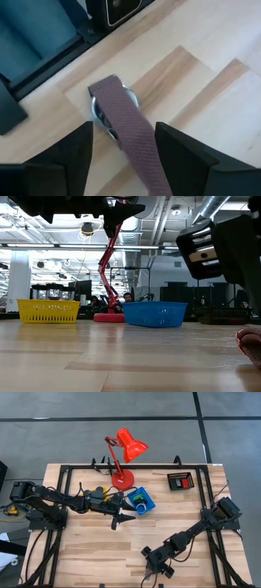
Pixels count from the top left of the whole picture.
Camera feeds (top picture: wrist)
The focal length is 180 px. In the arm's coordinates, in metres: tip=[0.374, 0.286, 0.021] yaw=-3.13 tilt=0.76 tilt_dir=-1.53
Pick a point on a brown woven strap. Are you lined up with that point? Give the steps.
Brown woven strap: at (123, 122)
Going straight down, the gripper lands at: (123, 132)
Error right in the picture ≈ 0.000 m
Error up in the picture ≈ 0.006 m
Picture right, in the arm's axes = (cos(yaw), sin(yaw)) = (cos(-3.13), sin(-3.13)) = (-1.000, -0.012)
Picture up, in the arm's axes = (-sin(yaw), cos(yaw)) = (0.012, -1.000)
Move = error right · picture right + error up · picture up = 0.000 · (-1.000, -0.012) + 0.006 · (0.012, -1.000) = (0.000, -0.006) m
Target = tip + move = (0.374, 0.286) + (0.000, -0.006) = (0.374, 0.280) m
Distance to move = √(0.000² + (-0.006)²) = 0.006 m
Lined up (within 0.02 m)? 0.006 < 0.02, so yes
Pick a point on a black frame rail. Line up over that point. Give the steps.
Black frame rail: at (42, 65)
Going straight down, the gripper lands at: (123, 132)
Error right in the picture ≈ -0.071 m
Error up in the picture ≈ 0.066 m
Picture right, in the arm's axes = (cos(yaw), sin(yaw)) = (cos(-3.13), sin(-3.13)) = (-1.000, -0.012)
Picture up, in the arm's axes = (-sin(yaw), cos(yaw)) = (0.012, -1.000)
Move = error right · picture right + error up · picture up = -0.071 · (-1.000, -0.012) + 0.066 · (0.012, -1.000) = (0.072, -0.065) m
Target = tip + move = (0.374, 0.286) + (0.072, -0.065) = (0.446, 0.221) m
Distance to move = √(0.072² + (-0.065)²) = 0.097 m
Lined up already (within 0.02 m)? 0.097 ≥ 0.02, so no
